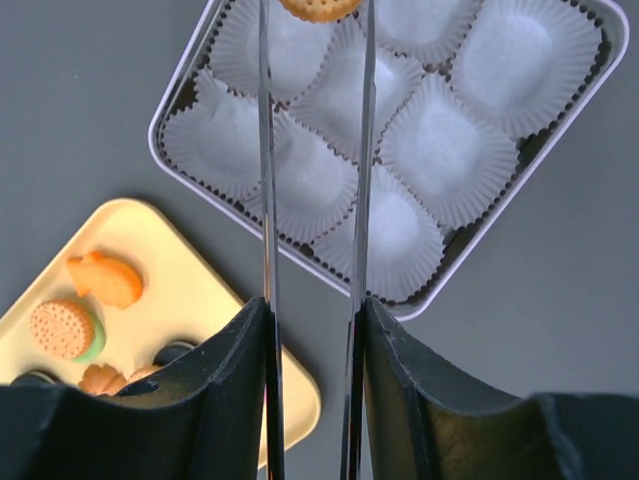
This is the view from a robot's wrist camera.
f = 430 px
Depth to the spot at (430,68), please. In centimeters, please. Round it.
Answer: ~23 cm
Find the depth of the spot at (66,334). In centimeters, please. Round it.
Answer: ~31 cm
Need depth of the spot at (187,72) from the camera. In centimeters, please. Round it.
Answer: ~24 cm
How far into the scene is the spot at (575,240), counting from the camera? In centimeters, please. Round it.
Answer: ~26 cm
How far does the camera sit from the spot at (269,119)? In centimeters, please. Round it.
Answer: ~25 cm
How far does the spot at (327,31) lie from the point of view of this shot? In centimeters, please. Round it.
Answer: ~23 cm
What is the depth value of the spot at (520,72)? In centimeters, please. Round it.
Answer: ~23 cm
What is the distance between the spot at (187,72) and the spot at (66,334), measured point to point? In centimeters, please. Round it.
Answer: ~21 cm
